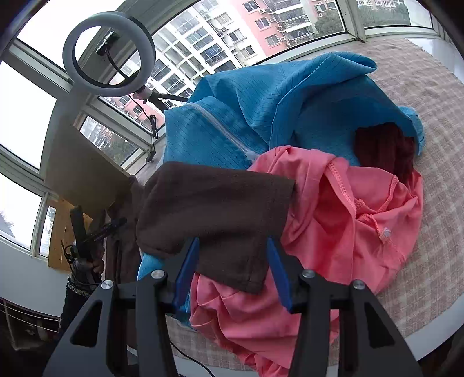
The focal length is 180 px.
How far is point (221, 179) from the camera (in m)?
0.17
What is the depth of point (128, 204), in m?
0.58
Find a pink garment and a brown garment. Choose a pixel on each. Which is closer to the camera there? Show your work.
Pink garment: at (353, 220), depth ≈ 11.4 cm
Brown garment: at (231, 208), depth ≈ 15.8 cm
Compare the depths: 11.4 < 15.8
Closer: pink garment
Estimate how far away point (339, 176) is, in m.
0.13
